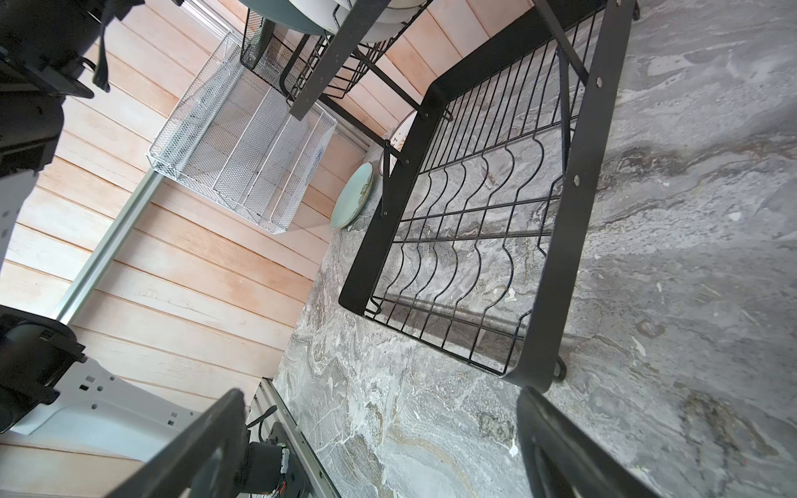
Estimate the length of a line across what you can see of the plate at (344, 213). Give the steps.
True size ≈ 19.4 cm
Edge pixels: (335, 230), (371, 164)
Apparent size = √((371 − 335)² + (230 − 164)²) = 75 px
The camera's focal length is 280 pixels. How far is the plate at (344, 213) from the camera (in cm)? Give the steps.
Depth = focal length × true size ÷ apparent size = 280 × 19.4 ÷ 75 = 72.4 cm
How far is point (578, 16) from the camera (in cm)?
33.9
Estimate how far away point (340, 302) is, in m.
0.41
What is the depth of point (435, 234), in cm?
42.1
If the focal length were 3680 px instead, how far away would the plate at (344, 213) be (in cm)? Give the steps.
Depth = focal length × true size ÷ apparent size = 3680 × 19.4 ÷ 75 = 951.9 cm
